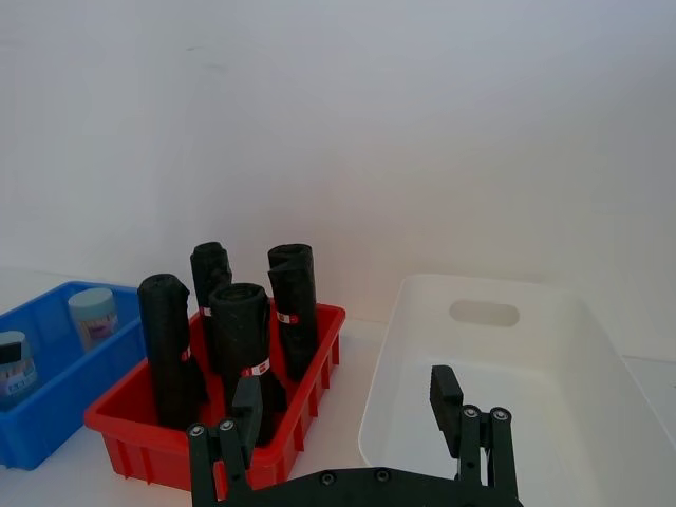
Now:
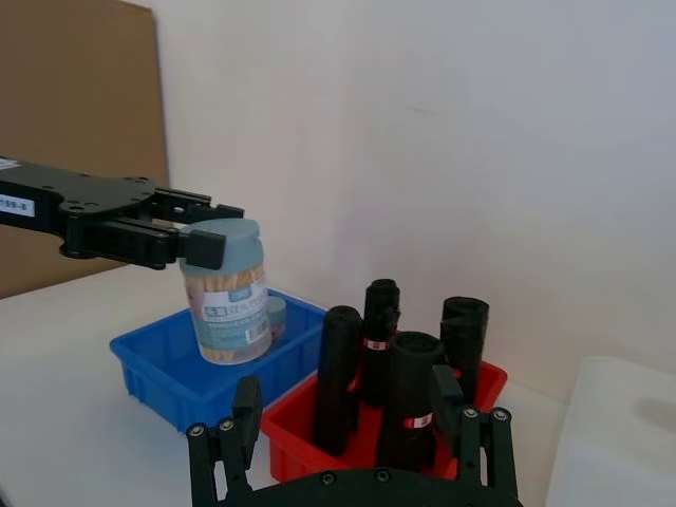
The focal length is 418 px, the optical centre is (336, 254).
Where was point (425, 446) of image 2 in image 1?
[269, 393]
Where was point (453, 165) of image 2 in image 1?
[264, 120]
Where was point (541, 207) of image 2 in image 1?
[349, 151]
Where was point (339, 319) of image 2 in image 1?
[154, 287]
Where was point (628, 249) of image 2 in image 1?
[425, 178]
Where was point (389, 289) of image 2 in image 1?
[213, 252]
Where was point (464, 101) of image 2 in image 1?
[261, 54]
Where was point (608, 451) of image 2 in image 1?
[436, 355]
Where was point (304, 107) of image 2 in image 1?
[95, 74]
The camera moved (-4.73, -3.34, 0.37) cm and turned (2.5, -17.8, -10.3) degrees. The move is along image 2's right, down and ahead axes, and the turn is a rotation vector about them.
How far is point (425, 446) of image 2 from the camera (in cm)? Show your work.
In image 1: (269, 393)
Lens distortion: small
Without the rotation = (269, 393) rotated by (-2.5, 17.8, 10.3) degrees = (373, 409)
Shift in x = 373 − 425 = -52 px
Pixels from centre = 373 − 336 = 37 px
Depth = (focal length × move right − pixels from centre × move ahead) / shift = (418 × (-4.73) − 37 × 0.37) / (-52) = (-1977.14 − 13.69) / (-52) = -1990.83 / (-52) = 38.3 cm
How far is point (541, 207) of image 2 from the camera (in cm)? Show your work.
In image 1: (349, 151)
Lens distortion: small
Without the rotation = (349, 151) rotated by (-2.5, 17.8, 10.3) degrees = (501, 180)
Shift in x = 501 − 541 = -40 px
Pixels from centre = 501 − 336 = 165 px
Depth = (focal length × move right − pixels from centre × move ahead) / shift = (418 × (-4.73) − 165 × 0.37) / (-40) = (-1977.14 − 61.05) / (-40) = -2038.19 / (-40) = 51.0 cm
